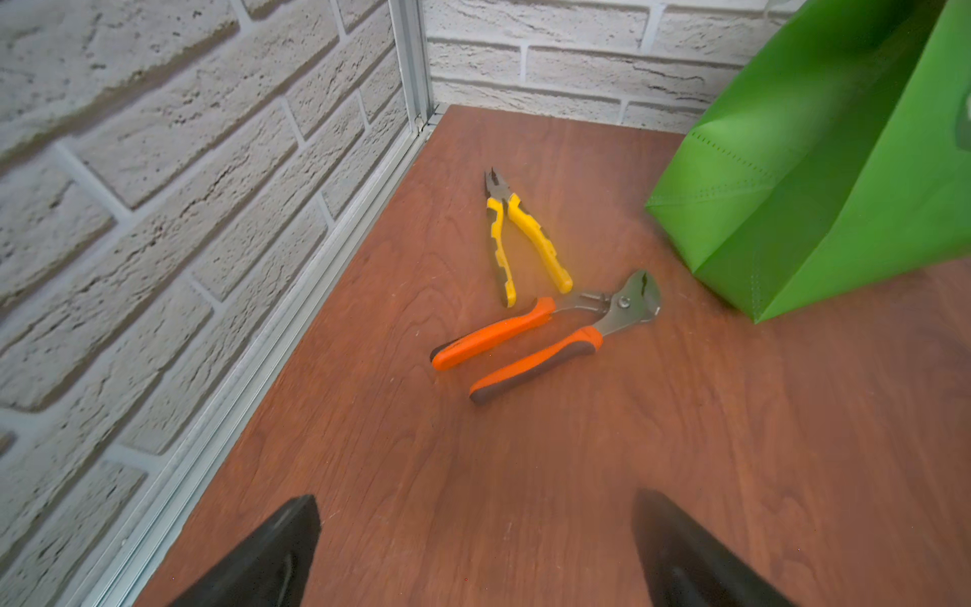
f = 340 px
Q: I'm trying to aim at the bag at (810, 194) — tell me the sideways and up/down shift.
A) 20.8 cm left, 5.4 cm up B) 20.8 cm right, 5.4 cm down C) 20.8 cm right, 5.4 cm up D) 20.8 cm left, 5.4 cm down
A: C) 20.8 cm right, 5.4 cm up
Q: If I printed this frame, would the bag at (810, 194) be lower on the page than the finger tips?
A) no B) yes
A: A) no
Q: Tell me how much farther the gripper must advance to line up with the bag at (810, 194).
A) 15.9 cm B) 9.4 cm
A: A) 15.9 cm
